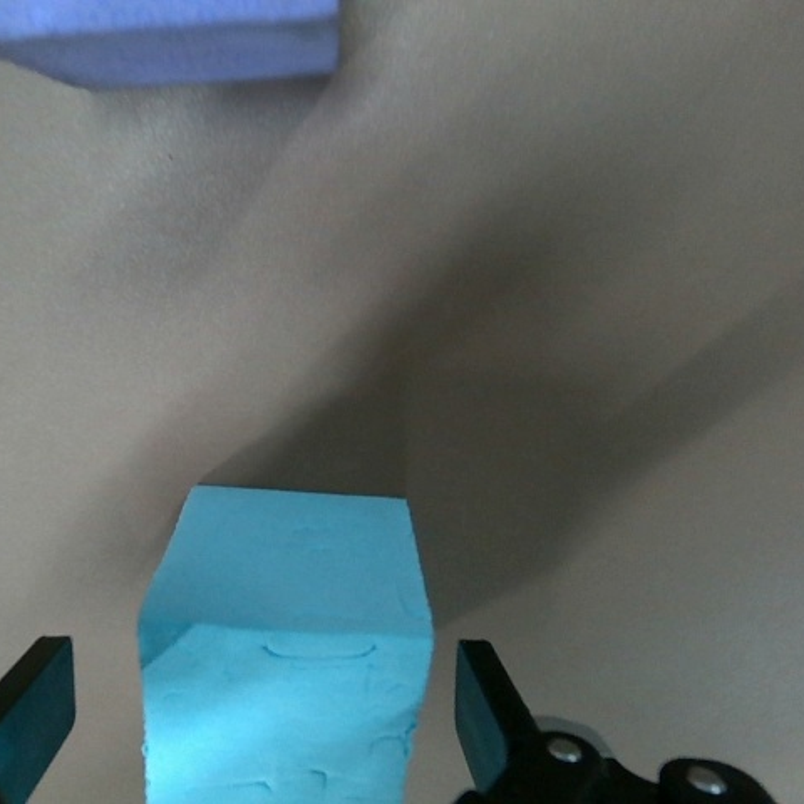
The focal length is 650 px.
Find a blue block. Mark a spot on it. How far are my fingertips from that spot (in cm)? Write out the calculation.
Where the fingertips would meet: pixel (267, 654), depth: about 16.4 cm
Blue block: pixel (287, 628), depth: about 13.1 cm
Ahead = object depth - fingertip depth = 13.1 - 16.4 = -3.3 cm
Right of the fingertips: about 0.6 cm
Down from the fingertips: about -1.8 cm
Distance = sqrt(ahead^2 + right^2 + down^2) = sqrt((-3.3)^2 + 0.6^2 + (-1.8)^2) = 3.8 cm
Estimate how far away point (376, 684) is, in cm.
13.4
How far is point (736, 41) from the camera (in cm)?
14.2
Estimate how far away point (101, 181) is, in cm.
15.7
